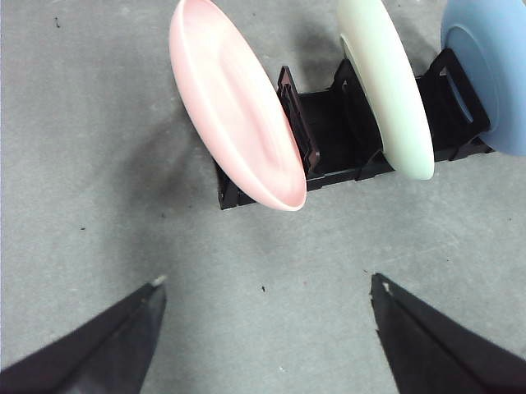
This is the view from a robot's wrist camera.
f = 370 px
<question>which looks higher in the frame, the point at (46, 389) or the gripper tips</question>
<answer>the gripper tips</answer>
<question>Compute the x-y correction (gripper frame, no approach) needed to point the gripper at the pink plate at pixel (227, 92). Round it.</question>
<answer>left 4 cm / up 4 cm</answer>
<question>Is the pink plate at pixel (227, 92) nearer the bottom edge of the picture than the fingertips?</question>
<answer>no</answer>
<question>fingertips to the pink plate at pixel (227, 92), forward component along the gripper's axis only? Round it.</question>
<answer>~23 cm</answer>
